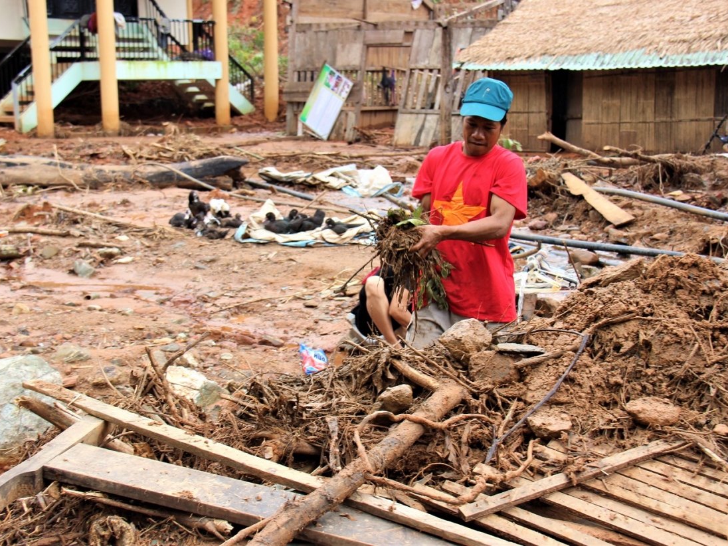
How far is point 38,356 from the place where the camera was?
440 centimetres

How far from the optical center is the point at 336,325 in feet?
20.2

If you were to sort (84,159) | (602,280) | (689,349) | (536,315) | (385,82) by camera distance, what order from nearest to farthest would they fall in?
(689,349), (602,280), (536,315), (84,159), (385,82)

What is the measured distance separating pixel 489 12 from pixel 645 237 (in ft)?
62.2

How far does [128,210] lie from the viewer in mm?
10282

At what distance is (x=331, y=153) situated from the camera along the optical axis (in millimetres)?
14635

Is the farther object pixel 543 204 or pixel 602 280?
pixel 543 204

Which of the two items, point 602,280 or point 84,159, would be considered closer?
point 602,280

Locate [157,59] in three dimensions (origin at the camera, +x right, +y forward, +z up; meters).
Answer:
(-5.41, 19.87, 5.58)

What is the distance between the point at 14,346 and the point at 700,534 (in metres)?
4.21

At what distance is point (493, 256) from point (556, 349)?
63 centimetres

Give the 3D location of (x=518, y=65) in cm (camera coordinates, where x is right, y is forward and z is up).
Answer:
(313, 1548, 421)

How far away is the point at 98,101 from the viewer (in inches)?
842

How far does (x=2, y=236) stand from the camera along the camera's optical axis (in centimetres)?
865

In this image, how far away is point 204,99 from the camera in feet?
70.2

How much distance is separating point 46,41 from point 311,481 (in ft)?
55.2

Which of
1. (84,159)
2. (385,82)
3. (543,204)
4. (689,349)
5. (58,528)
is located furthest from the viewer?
(385,82)

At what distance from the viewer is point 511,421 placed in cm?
297

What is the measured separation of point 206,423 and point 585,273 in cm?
409

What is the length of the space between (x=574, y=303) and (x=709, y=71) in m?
12.6

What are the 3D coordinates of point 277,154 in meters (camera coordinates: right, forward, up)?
(-1.66, 14.55, 2.26)

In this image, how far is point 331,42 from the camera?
18.3 meters

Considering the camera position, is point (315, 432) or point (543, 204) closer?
point (315, 432)
